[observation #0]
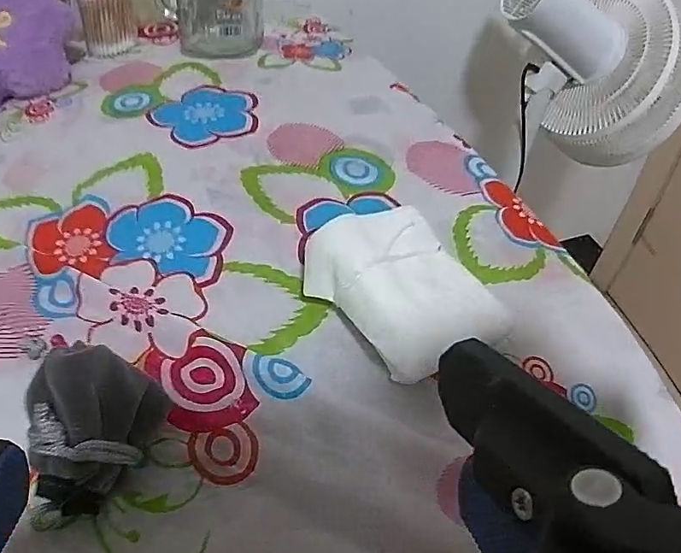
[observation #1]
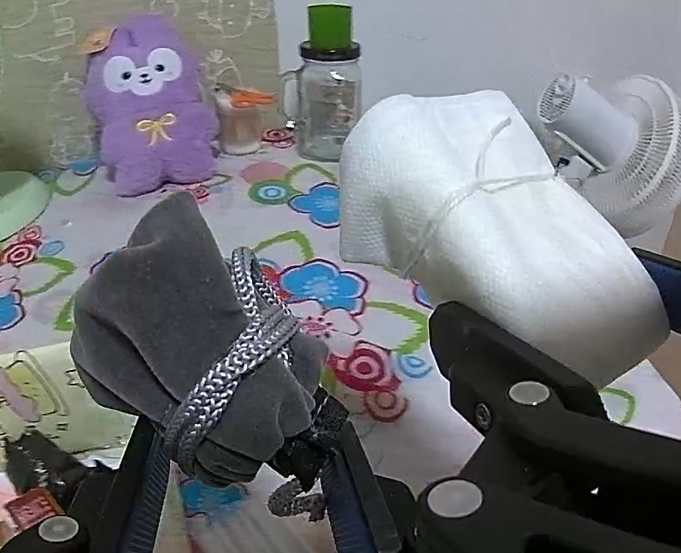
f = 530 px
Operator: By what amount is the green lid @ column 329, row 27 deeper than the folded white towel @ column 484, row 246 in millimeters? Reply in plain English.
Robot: The gap is 430 millimeters.
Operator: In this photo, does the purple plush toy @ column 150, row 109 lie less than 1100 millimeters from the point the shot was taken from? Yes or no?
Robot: Yes
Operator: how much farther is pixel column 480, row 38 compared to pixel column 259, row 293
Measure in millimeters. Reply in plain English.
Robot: Estimated 663 millimeters.
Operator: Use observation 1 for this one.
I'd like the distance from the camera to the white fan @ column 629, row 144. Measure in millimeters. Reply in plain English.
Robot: Its depth is about 736 millimeters.
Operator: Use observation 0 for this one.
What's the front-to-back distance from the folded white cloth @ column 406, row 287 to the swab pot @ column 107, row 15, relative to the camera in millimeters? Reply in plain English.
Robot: The swab pot @ column 107, row 15 is farther by 179 millimeters.
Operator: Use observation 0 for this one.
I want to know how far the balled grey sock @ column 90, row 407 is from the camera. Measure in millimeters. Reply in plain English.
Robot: Depth: 163 millimeters.
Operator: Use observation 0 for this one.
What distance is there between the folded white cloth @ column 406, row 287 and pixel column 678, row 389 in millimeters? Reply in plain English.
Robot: Just about 1290 millimeters.
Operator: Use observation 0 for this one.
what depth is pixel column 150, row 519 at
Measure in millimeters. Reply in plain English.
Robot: It's roughly 177 millimeters from the lens.
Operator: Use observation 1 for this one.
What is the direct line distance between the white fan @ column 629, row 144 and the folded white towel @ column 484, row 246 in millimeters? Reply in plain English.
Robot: About 786 millimeters apart.
